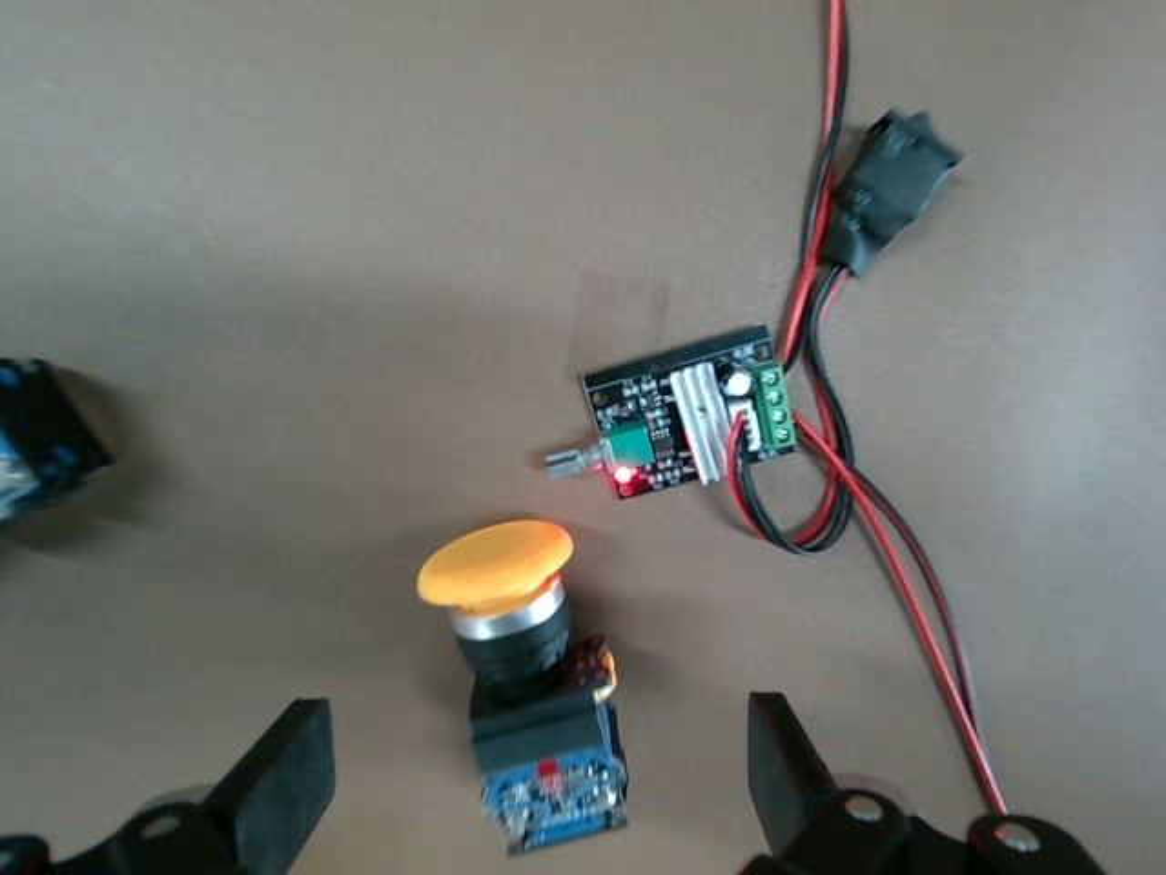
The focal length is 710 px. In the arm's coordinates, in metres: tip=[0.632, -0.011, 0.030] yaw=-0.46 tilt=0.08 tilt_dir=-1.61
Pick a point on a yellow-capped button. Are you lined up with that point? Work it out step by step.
Yellow-capped button: at (520, 682)
Spot straight below the gripper: (545, 691)
Gap right in the image ≈ -0.007 m
Gap up in the image ≈ 0.002 m
Image right, in the arm's axes = (cos(yaw), sin(yaw)) = (cos(-0.46), sin(-0.46)) = (0.896, -0.444)
Image up, in the arm's axes = (-sin(yaw), cos(yaw)) = (0.444, 0.896)
Move = gap right × image right + gap up × image up = -0.007 × (0.896, -0.444) + 0.002 × (0.444, 0.896) = (-0.005, 0.005) m
Target = tip + move = (0.632, -0.011) + (-0.005, 0.005) = (0.627, -0.006) m
Length of the move = √((-0.005)² + 0.005²) = 0.007 m
Lined up (within 0.02 m)? 0.007 < 0.02, so yes
